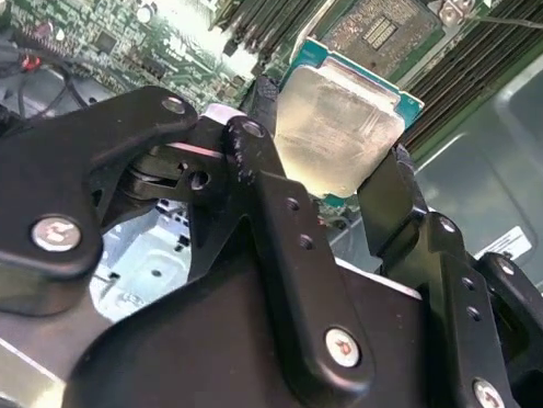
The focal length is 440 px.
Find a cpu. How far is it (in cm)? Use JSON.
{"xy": [335, 126], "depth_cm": 14.2}
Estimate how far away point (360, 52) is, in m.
0.274
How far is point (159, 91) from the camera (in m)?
0.105
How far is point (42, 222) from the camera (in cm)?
6.1
